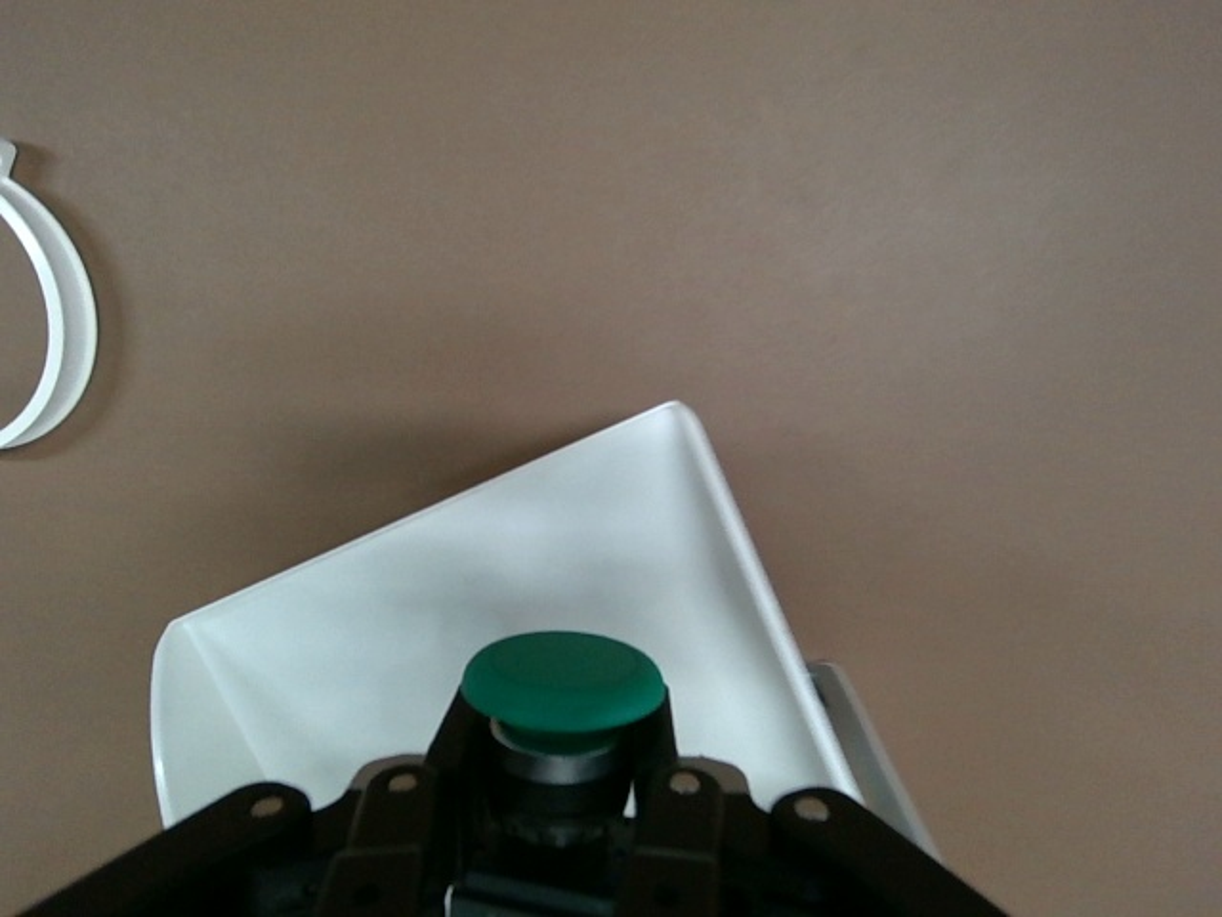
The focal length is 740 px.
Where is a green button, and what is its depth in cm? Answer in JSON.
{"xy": [548, 682], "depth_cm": 14.2}
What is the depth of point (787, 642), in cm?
29.5
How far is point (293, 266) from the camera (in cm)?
38.7
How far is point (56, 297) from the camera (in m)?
0.378
